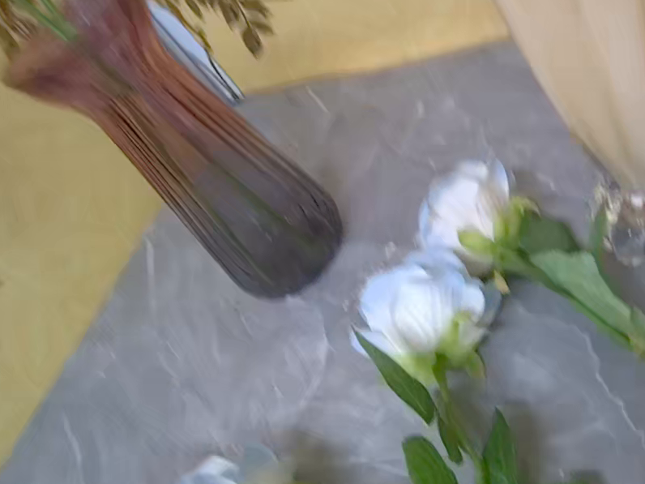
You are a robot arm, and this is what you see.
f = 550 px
Prompt: Camera-to-pale blue rose at column 419, row 308 range? I need it in inches.
Response: 11.7 inches

Prompt: How far is the surface at column 592, row 465 from where the picture was taken? I need it in inches.
Response: 9.5 inches

Prompt: depth from camera for the surface at column 160, row 144
I need it in inches.
Response: 15.6 inches

Prompt: Distance of the surface at column 600, row 372 from the lens? I need it in inches.
Response: 10.5 inches

Prompt: Taking depth into account, what's the distance between the pale blue rose at column 419, row 308 and the surface at column 275, row 266? I need it in inches.
Response: 6.8 inches

Prompt: How much distance separates the camera from the surface at column 240, row 18? I need it in inches.
Response: 27.5 inches

Prompt: What's the distance between the surface at column 600, row 372 and the surface at column 592, row 465? I need it in inches.
Response: 1.9 inches

